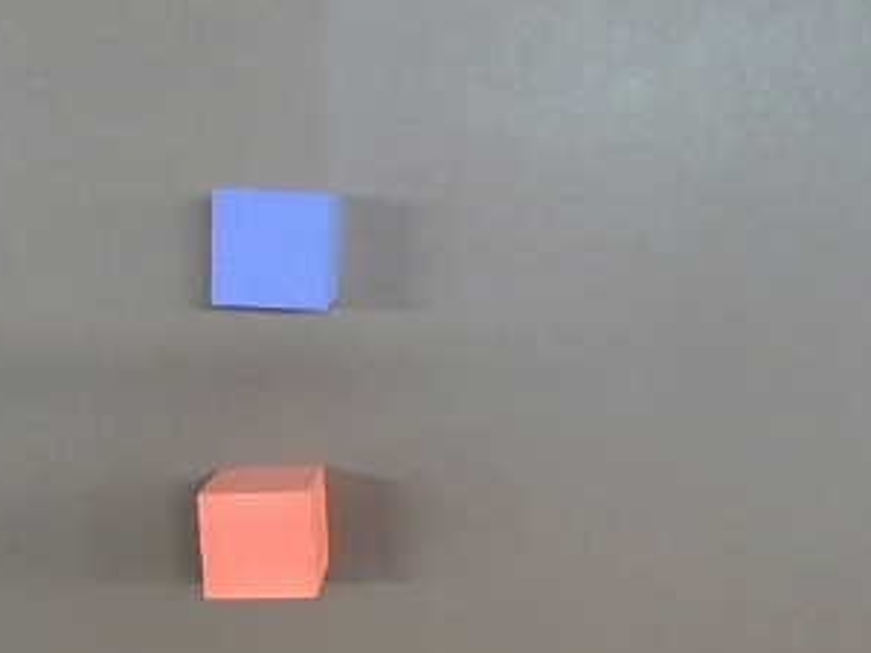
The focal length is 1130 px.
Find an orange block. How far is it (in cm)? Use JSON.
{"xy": [262, 520], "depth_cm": 61.0}
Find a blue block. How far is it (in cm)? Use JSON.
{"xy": [277, 233], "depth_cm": 57.8}
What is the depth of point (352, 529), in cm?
67.3
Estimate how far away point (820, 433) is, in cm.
65.0
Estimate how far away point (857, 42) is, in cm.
60.7
